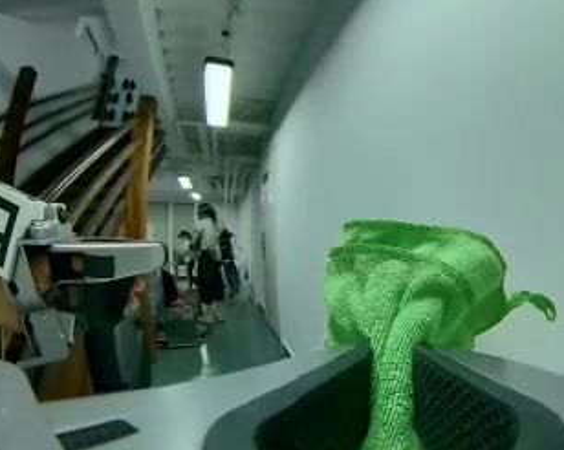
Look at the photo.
Point to the cloth. x=394, y=355
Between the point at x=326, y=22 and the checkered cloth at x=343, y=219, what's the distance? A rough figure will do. I can't answer that: there isn't a checkered cloth in the photo.
In the actual world, the point at x=273, y=75 is how far from the point at x=196, y=150? A rough figure will do. Straight line: 1.9 m.
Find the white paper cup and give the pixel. I'd need a view that shows the white paper cup, and this one doesn't.
